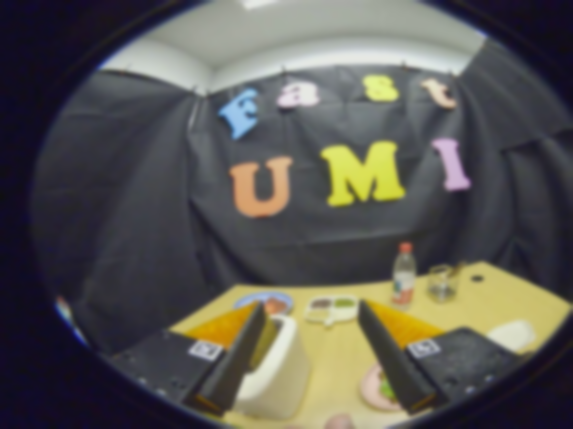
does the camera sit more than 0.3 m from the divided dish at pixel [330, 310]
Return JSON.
{"estimate": true}
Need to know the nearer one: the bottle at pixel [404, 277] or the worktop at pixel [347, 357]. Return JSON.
{"estimate": "worktop"}
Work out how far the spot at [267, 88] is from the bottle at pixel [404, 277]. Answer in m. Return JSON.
{"estimate_m": 1.287}
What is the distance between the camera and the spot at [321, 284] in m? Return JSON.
{"estimate_m": 0.844}
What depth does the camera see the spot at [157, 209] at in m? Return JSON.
{"estimate_m": 0.781}
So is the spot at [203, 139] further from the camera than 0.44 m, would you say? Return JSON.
{"estimate": true}
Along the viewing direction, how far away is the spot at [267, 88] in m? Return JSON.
{"estimate_m": 0.932}
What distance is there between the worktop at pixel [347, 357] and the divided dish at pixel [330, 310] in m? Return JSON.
{"estimate_m": 0.219}
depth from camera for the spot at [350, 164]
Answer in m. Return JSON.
{"estimate_m": 0.832}
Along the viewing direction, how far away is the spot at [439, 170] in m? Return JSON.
{"estimate_m": 0.690}
